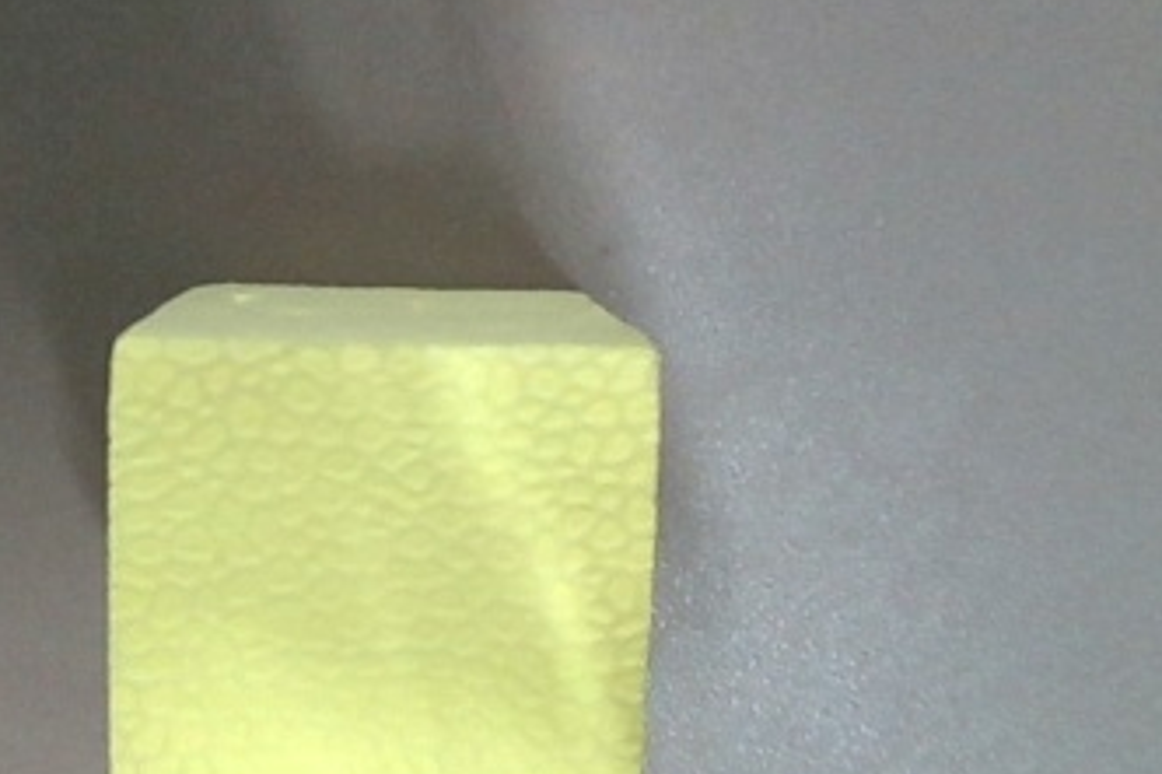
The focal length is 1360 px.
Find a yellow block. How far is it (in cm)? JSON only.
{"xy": [379, 492], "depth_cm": 14.4}
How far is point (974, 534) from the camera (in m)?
0.208
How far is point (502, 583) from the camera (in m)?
0.145
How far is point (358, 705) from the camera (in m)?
0.147
